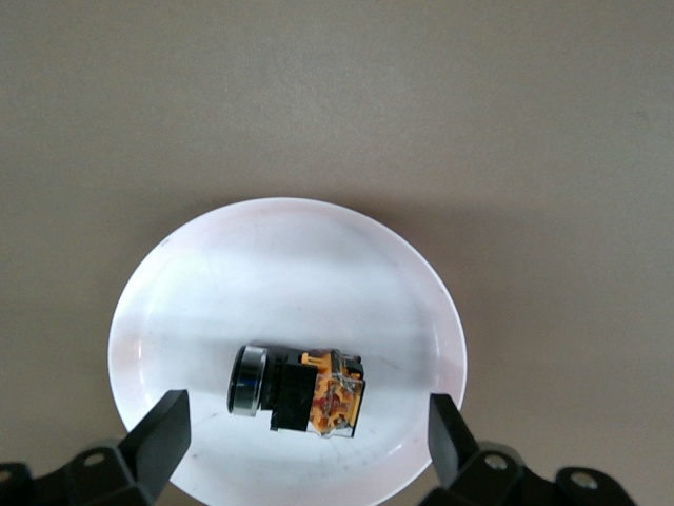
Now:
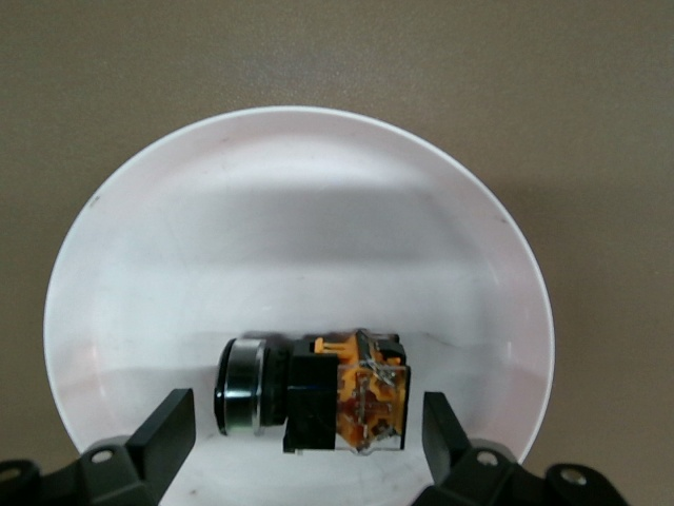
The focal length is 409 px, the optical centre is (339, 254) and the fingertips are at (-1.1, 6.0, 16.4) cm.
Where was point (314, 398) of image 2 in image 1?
[298, 394]
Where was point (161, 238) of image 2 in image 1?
[201, 268]
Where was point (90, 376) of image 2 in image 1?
[133, 360]
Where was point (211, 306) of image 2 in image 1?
[230, 319]
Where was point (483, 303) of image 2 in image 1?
[423, 341]
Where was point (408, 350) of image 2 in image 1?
[366, 369]
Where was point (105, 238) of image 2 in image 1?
[163, 265]
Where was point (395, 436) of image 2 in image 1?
[348, 428]
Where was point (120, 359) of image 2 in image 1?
[156, 351]
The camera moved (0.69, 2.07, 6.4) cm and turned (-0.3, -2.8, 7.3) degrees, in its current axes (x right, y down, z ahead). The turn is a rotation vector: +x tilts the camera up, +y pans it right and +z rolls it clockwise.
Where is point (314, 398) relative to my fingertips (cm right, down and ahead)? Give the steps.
Match in image 1: (298, 394)
Lens distortion: small
Without the rotation = (298, 394) rotated by (0.3, 2.8, -7.3) degrees = (336, 394)
Parallax in x = 336 - 314 = 22 px
Pixels from centre = 336 - 339 = -3 px
Depth = (focal length * move right - pixels from centre * move ahead) / parallax = (409 * 0.69 - (-3) * 6.4) / 22 = (282.21 - (-19.2)) / 22 = 301.41 / 22 = 13.7 cm
Right of the camera = (x - centre x) * depth / focal length = (314 - 339) * 13.7 / 409 = -0.8 cm
Down from the camera = (y - centre y) * depth / focal length = (398 - 254) * 13.7 / 409 = 4.8 cm
From the fingertips = (right, down, depth) - fingertips = (-0.8, 4.8, 13.7) - (-1.1, 6.0, 16.4) = (0.3, -1.2, -2.7) cm
Would the fingertips close on that exact spot? maybe
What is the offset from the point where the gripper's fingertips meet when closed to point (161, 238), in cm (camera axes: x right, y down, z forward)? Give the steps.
Match in image 1: (201, 268)
Lens distortion: small
Without the rotation = (201, 268) rotated by (0.3, 2.8, -7.3) degrees = (226, 282)
Parallax in x = 226 - 161 = 65 px
Pixels from centre = 226 - 339 = -113 px
Depth = (focal length * move right - pixels from centre * move ahead) / parallax = (409 * 0.69 - (-113) * 6.4) / 65 = (282.21 - (-723.2)) / 65 = 1005.41 / 65 = 15.5 cm
Right of the camera = (x - centre x) * depth / focal length = (161 - 339) * 15.5 / 409 = -6.7 cm
Down from the camera = (y - centre y) * depth / focal length = (238 - 254) * 15.5 / 409 = -0.6 cm
From the fingertips = (right, down, depth) - fingertips = (-6.7, -0.6, 15.5) - (-1.1, 6.0, 16.4) = (-5.6, -6.6, -0.9) cm
Would the fingertips close on that exact spot? no
